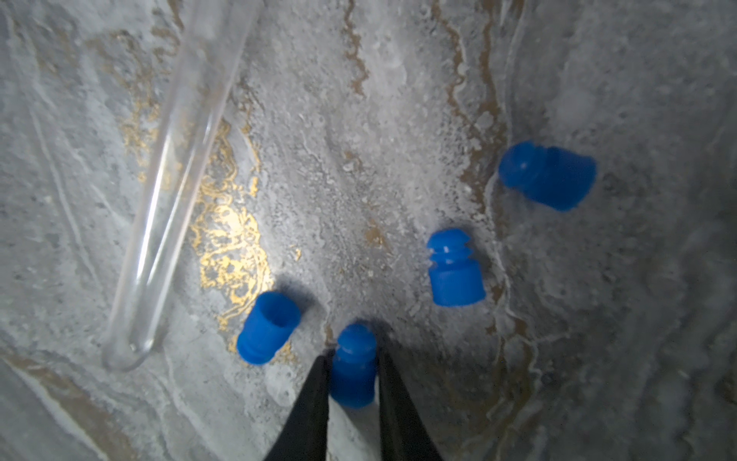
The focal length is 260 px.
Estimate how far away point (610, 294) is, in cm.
8.8
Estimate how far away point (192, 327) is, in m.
0.095
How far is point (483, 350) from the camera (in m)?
0.093
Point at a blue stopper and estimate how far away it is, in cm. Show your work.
Pixel: (275, 315)
Edges: (246, 319), (287, 339)
Size in pixels = sqrt((287 - 246)^2 + (339 - 319)^2) = 46 px
Actual size ≈ 1.4 cm
Depth = focal length * actual size / size in pixels = 260 * 1.4 / 46 = 7.9 cm
